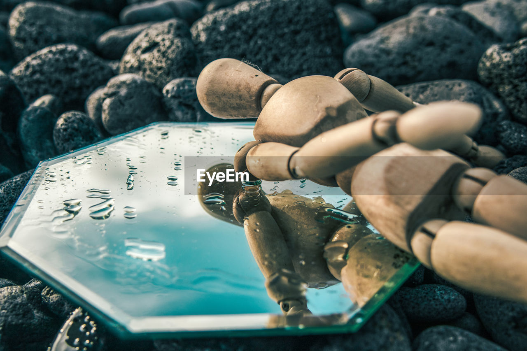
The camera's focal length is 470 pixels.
longest side of the gray pebble @ [417, 51] (centimetres) = 12.0
